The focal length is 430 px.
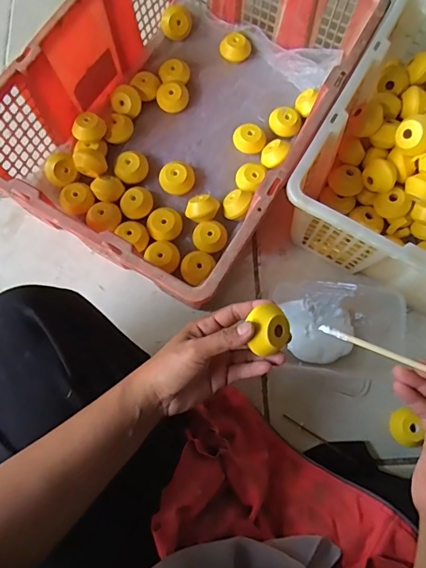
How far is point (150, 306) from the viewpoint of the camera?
0.606 meters

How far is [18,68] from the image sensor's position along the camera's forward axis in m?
0.507

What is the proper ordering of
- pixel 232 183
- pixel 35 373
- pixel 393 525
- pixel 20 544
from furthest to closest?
pixel 232 183, pixel 393 525, pixel 35 373, pixel 20 544

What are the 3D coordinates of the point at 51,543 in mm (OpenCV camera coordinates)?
(-129, 208, 341)

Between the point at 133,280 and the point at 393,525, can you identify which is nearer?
the point at 393,525

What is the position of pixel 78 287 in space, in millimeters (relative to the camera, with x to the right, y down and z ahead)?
(-192, 6, 605)

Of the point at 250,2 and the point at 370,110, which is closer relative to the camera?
the point at 370,110

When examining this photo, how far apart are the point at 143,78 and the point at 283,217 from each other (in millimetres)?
314

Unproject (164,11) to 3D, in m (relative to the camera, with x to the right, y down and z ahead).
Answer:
(-0.079, -0.446, 0.695)

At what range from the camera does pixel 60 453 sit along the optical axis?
0.351m

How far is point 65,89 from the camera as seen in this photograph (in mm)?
584

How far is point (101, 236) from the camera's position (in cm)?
44.7

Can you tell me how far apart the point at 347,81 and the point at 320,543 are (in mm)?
511

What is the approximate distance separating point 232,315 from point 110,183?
0.314 meters

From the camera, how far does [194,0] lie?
2.276 feet

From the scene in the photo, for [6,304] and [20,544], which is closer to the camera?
[20,544]

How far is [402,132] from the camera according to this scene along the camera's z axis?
542 millimetres

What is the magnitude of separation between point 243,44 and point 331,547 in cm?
70.7

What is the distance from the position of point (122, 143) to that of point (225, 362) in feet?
1.322

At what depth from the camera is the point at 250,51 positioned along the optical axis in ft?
2.288

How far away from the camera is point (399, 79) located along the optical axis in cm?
58.6

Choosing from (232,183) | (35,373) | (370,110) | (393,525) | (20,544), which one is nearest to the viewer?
(20,544)

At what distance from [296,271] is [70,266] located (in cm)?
32.9
